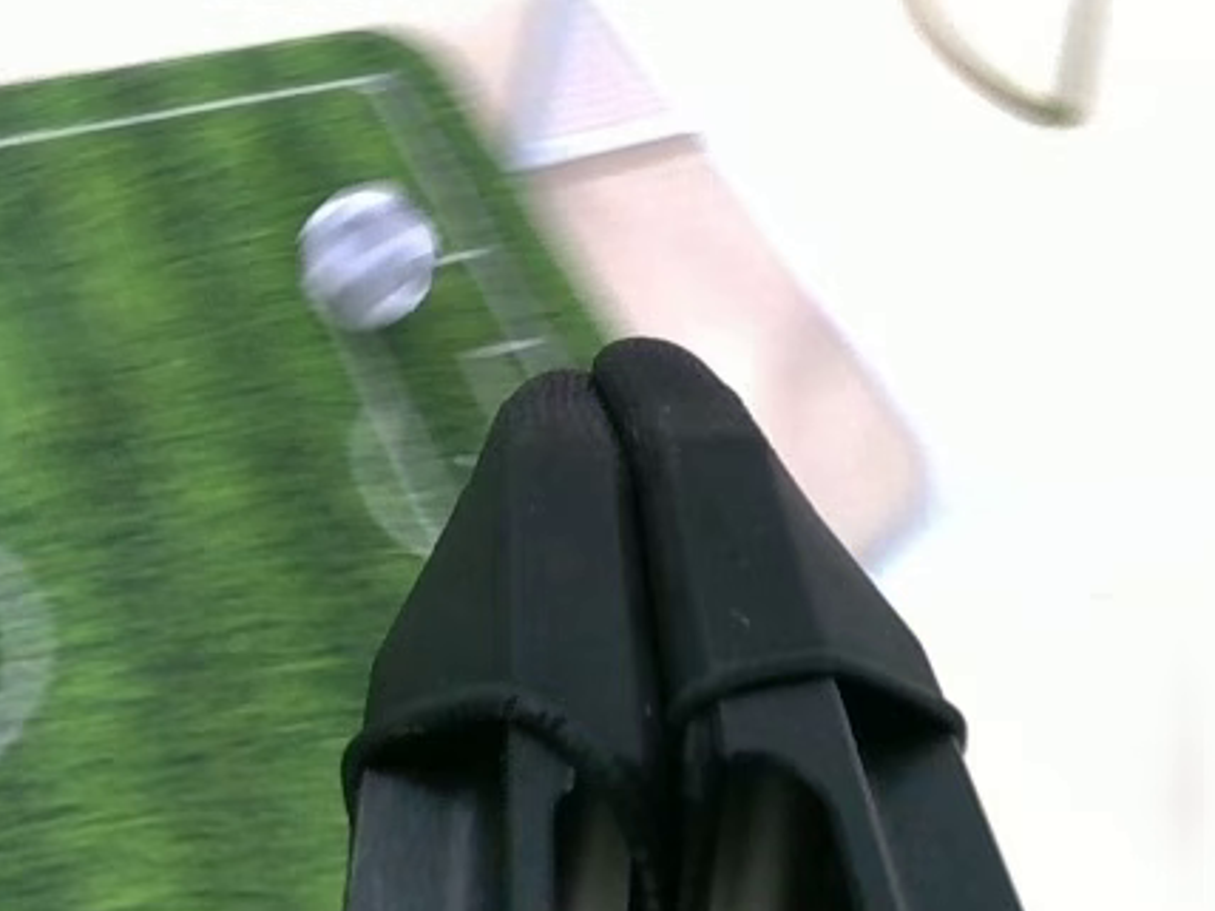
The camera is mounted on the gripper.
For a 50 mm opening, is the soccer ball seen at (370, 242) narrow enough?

Yep.

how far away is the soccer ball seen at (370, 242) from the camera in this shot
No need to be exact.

Approximately 19 cm.

